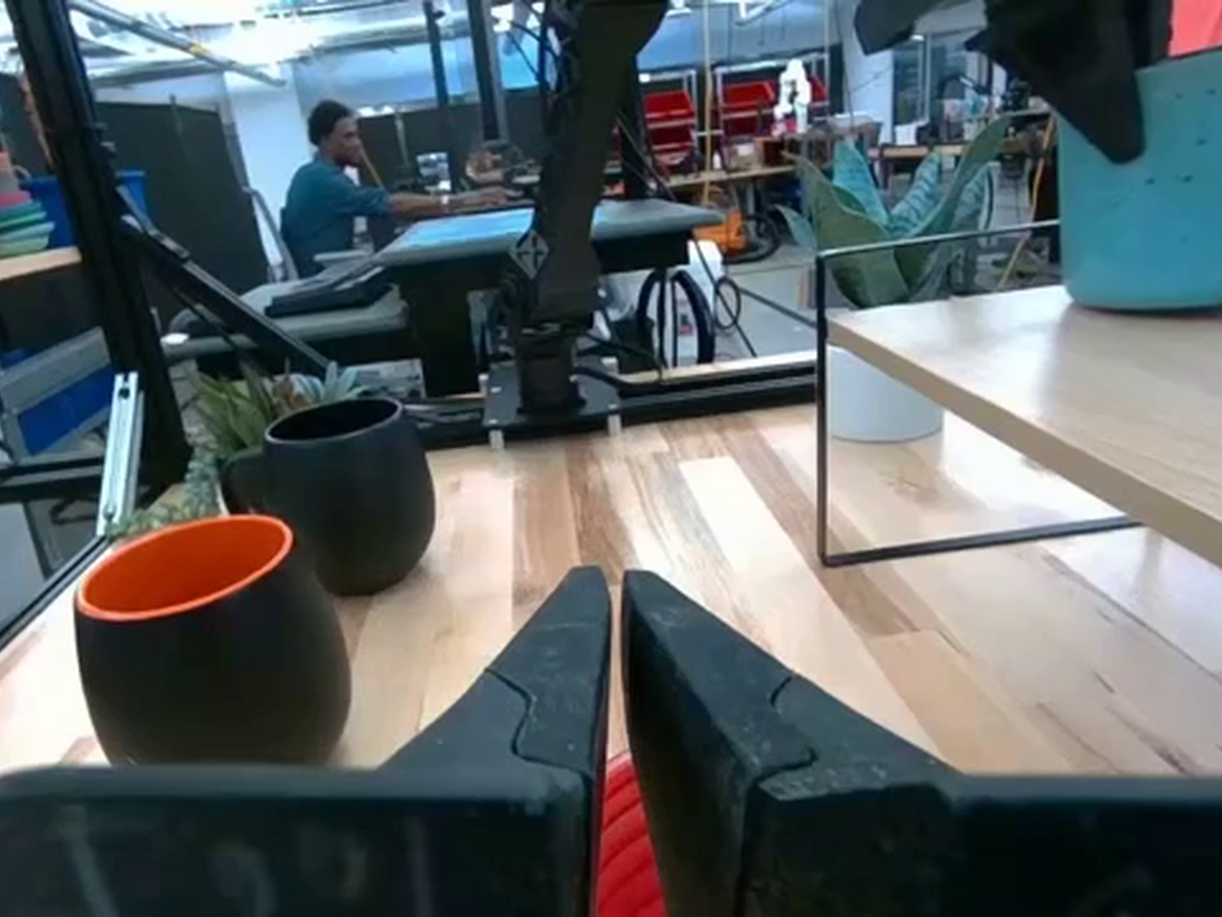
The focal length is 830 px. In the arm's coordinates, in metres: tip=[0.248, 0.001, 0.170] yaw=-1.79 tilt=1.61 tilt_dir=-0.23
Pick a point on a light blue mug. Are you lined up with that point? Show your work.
Light blue mug: at (1202, 225)
Where the gripper would land if lowered vertically: below the picture
Gap right in the picture ≈ 0.265 m
Gap up in the picture ≈ 0.247 m
Picture right, in the arm's axes = (cos(yaw), sin(yaw)) = (cos(-1.79), sin(-1.79)) = (-0.217, -0.976)
Picture up, in the arm's axes = (-sin(yaw), cos(yaw)) = (0.976, -0.217)
Move = gap right × picture right + gap up × picture up = 0.265 × (-0.217, -0.976) + 0.247 × (0.976, -0.217) = (0.184, -0.312) m
New position = tip + move = (0.248, 0.001) + (0.184, -0.312) = (0.432, -0.311) m
Length of the move = √(0.184² + (-0.312)²) = 0.362 m
Lined up (within 0.02 m)? 0.362 ≥ 0.02, so no
